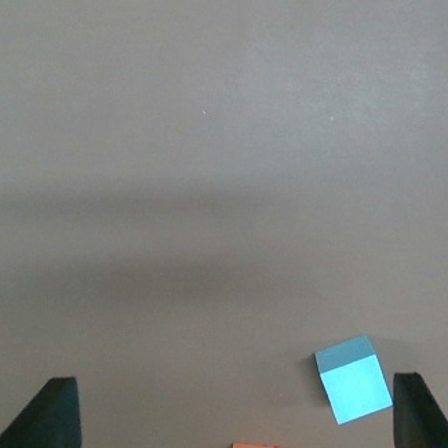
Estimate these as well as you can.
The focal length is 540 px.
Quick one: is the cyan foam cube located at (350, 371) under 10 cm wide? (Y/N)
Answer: Y
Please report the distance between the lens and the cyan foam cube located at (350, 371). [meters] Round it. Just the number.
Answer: 0.54
